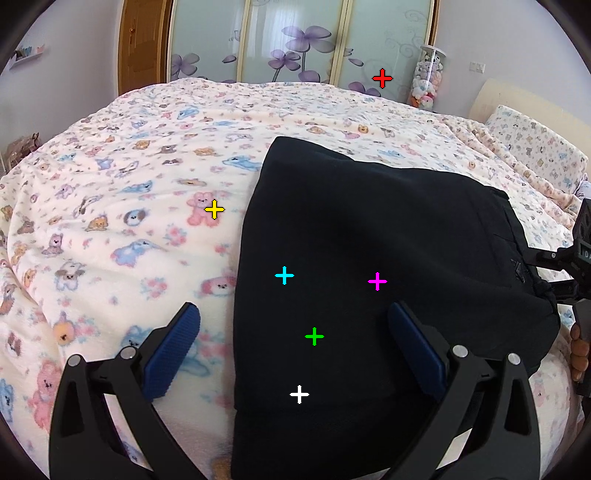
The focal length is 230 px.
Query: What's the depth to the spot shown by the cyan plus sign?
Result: approximately 119 millimeters
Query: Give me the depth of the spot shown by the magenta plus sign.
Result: approximately 115 millimeters
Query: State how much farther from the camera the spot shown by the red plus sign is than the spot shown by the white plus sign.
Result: approximately 1526 millimeters
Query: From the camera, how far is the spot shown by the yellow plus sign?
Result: approximately 175 millimeters
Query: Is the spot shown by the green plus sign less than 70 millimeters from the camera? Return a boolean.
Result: false
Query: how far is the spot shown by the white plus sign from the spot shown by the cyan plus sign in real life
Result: approximately 62 millimeters
